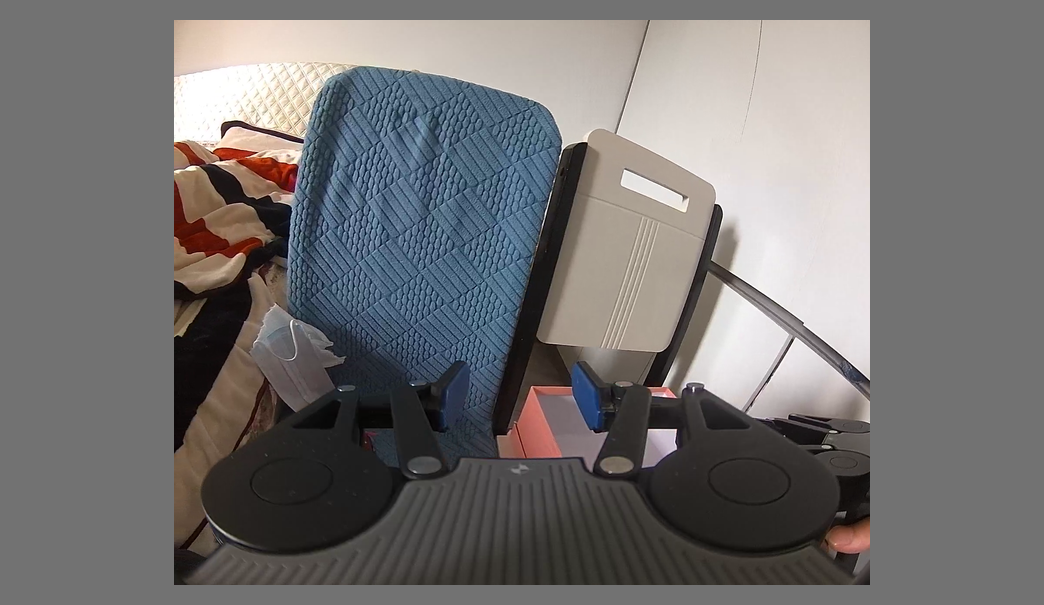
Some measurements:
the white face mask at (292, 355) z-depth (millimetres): 347
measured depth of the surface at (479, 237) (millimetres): 432
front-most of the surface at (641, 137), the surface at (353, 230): surface at (353, 230)
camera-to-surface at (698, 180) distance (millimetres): 493
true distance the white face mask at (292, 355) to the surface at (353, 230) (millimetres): 188
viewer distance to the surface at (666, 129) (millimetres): 907
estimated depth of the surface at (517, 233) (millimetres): 434
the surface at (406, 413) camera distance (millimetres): 82
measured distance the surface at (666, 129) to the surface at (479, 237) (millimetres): 859
